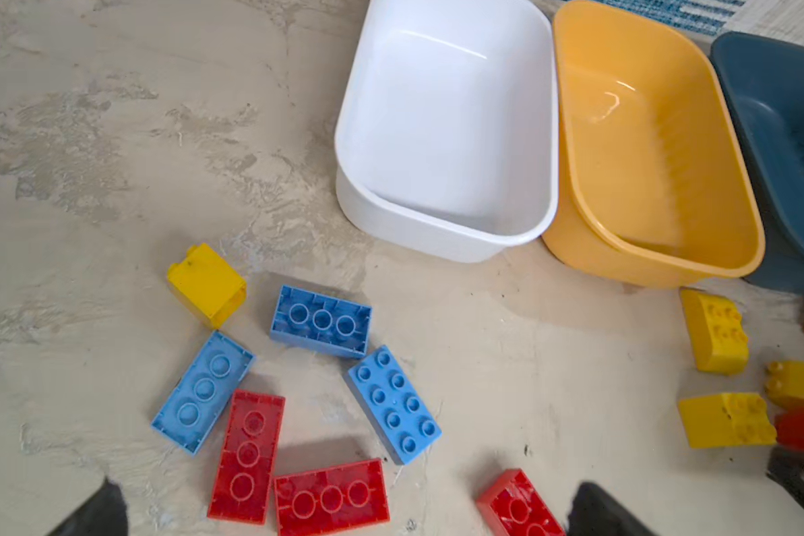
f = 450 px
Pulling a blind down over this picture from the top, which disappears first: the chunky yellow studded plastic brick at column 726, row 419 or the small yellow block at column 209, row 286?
The small yellow block
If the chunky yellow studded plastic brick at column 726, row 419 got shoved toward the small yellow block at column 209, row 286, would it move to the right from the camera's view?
No
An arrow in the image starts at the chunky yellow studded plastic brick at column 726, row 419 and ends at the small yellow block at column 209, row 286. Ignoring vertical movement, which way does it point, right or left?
Left
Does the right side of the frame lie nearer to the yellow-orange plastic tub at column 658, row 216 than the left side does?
Yes
